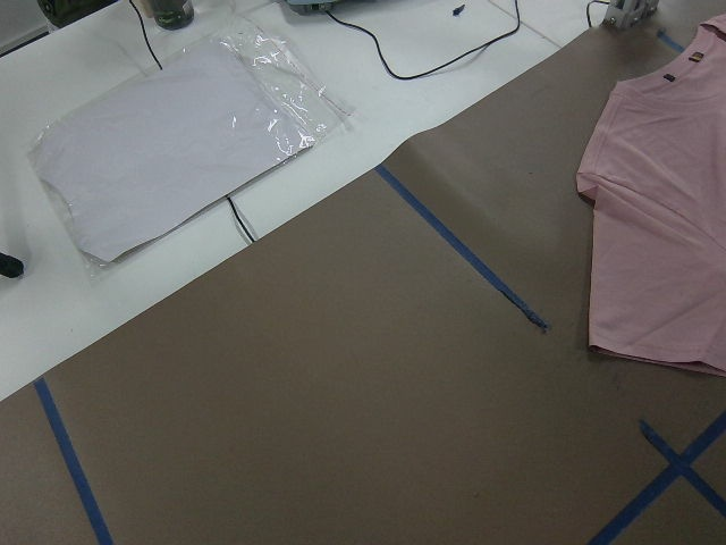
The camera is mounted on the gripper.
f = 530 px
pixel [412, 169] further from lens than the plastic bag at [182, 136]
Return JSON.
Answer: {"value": false}
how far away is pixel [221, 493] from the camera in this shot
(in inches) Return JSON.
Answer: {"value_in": 17.2}
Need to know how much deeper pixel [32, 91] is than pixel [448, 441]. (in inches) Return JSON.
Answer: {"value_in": 16.1}
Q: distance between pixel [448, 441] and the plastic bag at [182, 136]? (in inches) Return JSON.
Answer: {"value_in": 22.9}
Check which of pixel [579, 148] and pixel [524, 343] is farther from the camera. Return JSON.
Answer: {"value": "pixel [579, 148]"}
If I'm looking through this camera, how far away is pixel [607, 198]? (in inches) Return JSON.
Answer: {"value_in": 21.4}
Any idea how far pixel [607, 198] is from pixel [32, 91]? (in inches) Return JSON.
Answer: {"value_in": 34.4}
